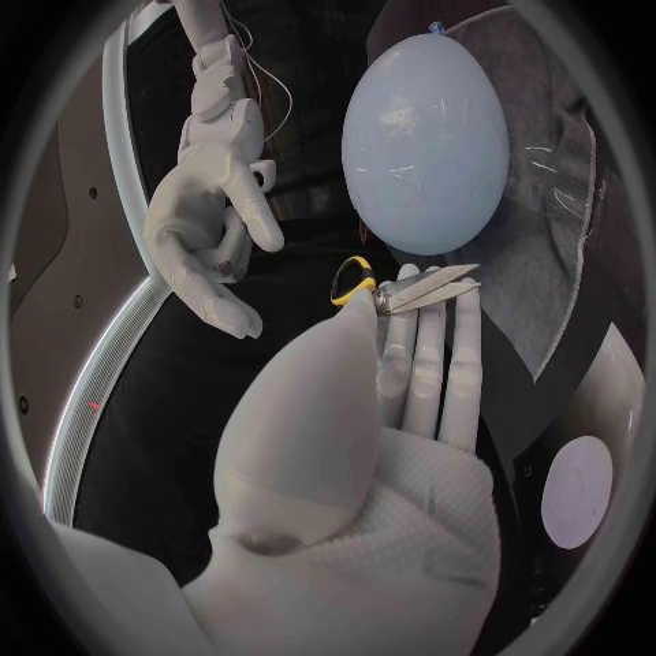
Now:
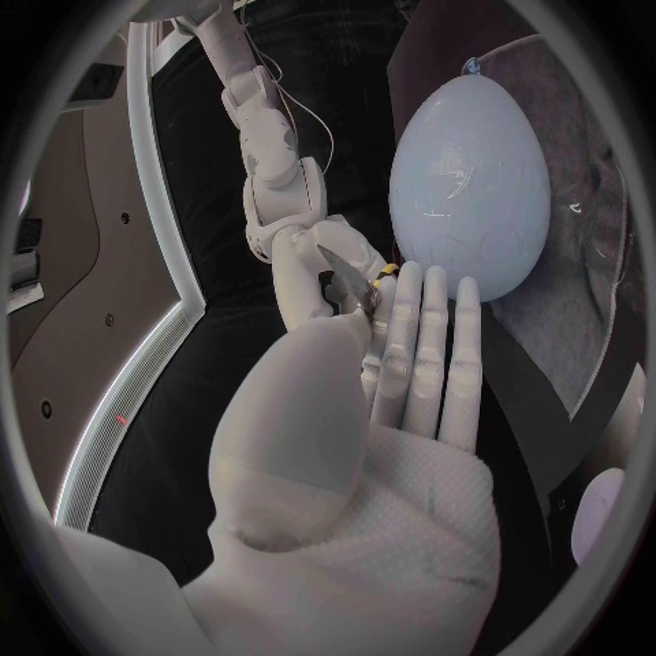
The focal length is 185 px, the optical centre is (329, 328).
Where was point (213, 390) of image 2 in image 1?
[183, 365]
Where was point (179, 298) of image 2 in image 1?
[147, 274]
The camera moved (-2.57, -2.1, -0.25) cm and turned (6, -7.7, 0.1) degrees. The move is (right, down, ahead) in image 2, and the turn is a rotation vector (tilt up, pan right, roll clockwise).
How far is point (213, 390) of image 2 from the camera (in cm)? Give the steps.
In image 1: (183, 365)
Lens distortion: too large to triangulate
Depth ~ 82.9 cm
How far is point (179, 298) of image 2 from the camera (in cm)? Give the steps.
In image 1: (147, 274)
Lens distortion: too large to triangulate
Depth ~ 121.4 cm
